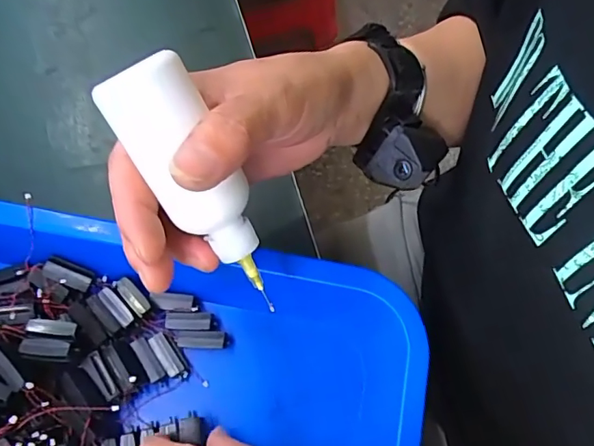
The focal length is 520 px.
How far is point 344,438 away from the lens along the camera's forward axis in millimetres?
276

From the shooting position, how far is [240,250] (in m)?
0.224

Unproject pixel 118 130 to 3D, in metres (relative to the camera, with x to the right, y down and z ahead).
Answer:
(-0.069, -0.036, 0.199)

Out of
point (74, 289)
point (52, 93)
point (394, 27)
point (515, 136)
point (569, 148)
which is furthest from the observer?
point (394, 27)

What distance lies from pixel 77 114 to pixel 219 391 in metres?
0.217

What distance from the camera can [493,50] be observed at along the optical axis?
1.050 ft

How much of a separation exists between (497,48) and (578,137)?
104 millimetres

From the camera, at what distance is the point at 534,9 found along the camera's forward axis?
0.286 m

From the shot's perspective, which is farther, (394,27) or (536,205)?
(394,27)

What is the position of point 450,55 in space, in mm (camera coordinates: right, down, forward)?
(103, -113, 349)

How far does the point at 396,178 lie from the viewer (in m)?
0.283

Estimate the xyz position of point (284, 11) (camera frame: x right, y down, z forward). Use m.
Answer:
(-0.029, -0.475, 1.163)

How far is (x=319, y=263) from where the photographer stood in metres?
0.278

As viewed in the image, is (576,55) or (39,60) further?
(39,60)

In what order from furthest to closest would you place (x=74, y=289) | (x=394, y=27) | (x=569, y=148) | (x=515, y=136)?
(x=394, y=27) → (x=74, y=289) → (x=515, y=136) → (x=569, y=148)

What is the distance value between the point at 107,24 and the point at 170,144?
244 millimetres

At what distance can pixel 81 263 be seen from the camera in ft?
0.995

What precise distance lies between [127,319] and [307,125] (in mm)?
151

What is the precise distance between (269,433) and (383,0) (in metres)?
1.286

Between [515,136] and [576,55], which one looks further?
[515,136]

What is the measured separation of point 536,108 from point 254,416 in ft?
0.730

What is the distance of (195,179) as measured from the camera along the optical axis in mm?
181

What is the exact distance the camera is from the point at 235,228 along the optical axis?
22.2 centimetres
